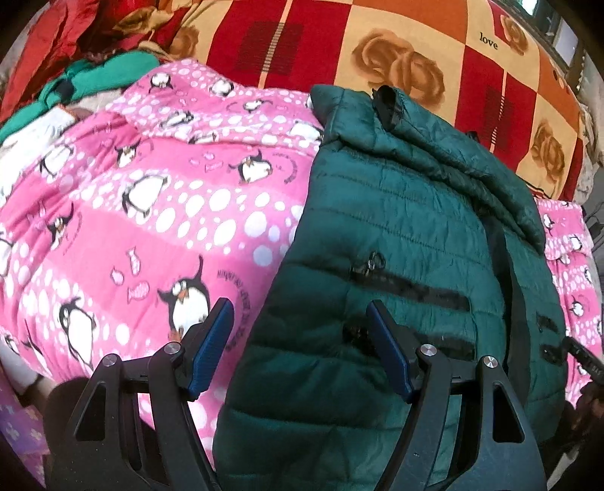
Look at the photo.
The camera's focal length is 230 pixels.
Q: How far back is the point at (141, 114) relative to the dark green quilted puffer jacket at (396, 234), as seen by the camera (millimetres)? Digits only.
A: 57
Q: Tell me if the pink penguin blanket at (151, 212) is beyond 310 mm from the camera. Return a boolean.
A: false
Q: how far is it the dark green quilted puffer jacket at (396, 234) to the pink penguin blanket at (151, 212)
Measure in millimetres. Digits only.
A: 208
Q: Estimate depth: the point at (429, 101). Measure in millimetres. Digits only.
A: 345
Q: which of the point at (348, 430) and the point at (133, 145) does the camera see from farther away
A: point at (133, 145)
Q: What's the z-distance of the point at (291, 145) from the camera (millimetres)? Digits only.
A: 245
